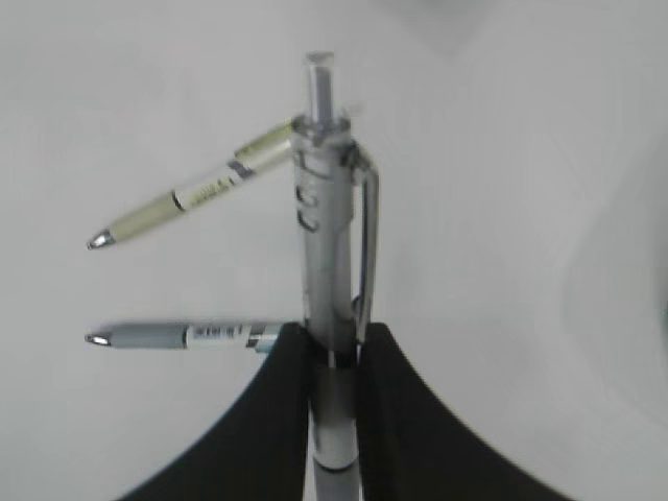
Query: For this image, determine the depth of the surface at column 143, row 269. Answer in cm. A rough figure will do. Number only.
Result: 28
Query: What depth would a depth sensor at the camera report for the silver pen near column 330, row 224 in cm? A rough figure will do. Number only.
Result: 10
Query: What depth does the camera see the surface at column 210, row 135 at in cm? A rough figure will do. Number only.
Result: 26
Query: Work out whether the surface at column 211, row 25 or the surface at column 300, row 380 is the more distant one.
Result: surface at column 211, row 25
Query: what depth is the surface at column 245, row 238 at
Answer in cm. A rough figure will do. Number only.
Result: 27
Query: How far from the silver pen near column 330, row 224 is the surface at column 245, row 238 in cm? A rough figure will do. Number only.
Result: 18
Query: I'd like to know the distance between the surface at column 62, row 229 and the surface at column 143, row 269. Answer in cm. A rough figure will do. Number only.
Result: 5
